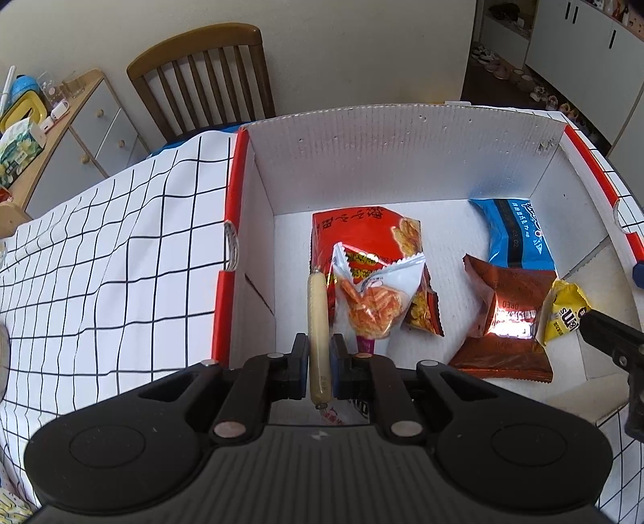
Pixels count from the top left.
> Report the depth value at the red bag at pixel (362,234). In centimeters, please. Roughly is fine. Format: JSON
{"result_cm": 20}
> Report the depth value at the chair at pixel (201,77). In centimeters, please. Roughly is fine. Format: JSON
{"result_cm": 76}
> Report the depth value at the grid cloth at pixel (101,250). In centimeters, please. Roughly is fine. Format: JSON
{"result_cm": 29}
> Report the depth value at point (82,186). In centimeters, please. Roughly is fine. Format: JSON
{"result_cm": 55}
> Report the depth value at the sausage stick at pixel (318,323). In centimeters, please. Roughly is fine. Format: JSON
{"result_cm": 14}
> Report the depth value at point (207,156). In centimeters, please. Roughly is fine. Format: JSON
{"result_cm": 33}
